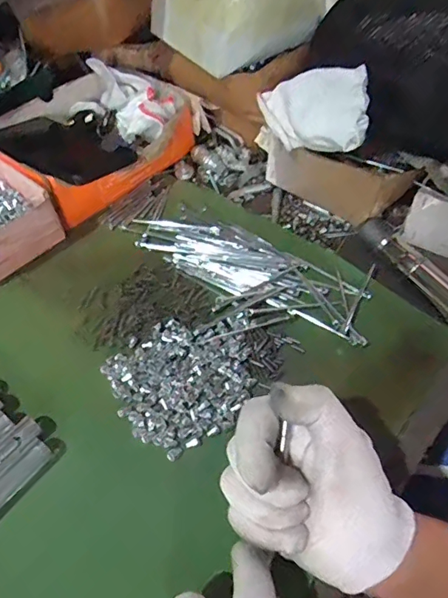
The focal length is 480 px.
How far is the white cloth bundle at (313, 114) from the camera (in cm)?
43.6
